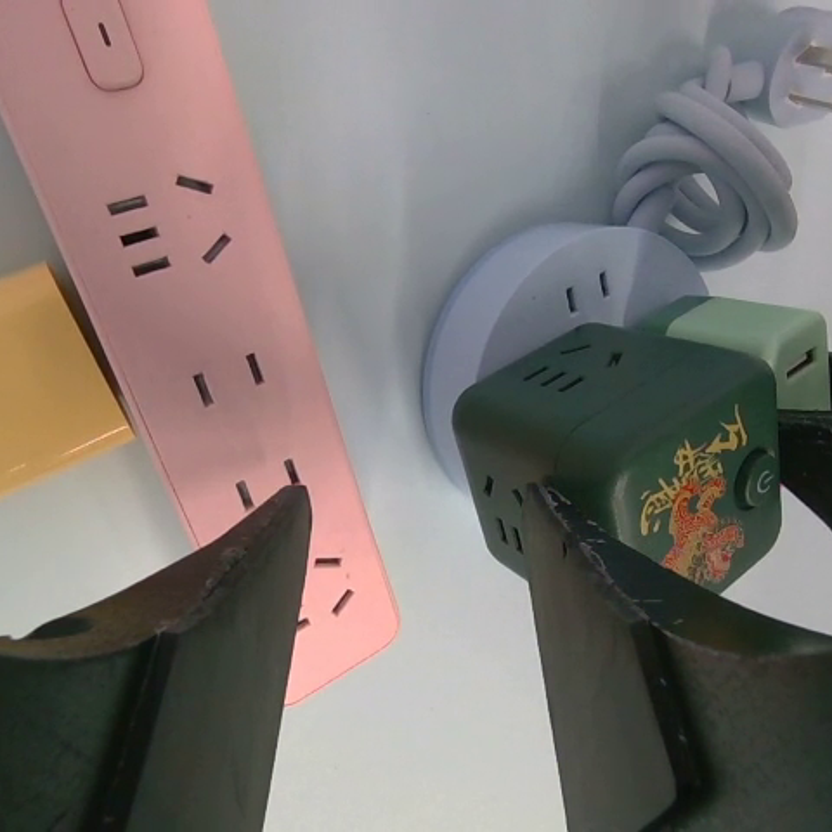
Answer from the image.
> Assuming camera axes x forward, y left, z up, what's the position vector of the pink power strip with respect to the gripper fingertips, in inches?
(-0.7, 2.3, 3.2)
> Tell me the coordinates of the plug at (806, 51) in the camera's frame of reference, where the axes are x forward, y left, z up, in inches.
(8.7, -5.0, 4.8)
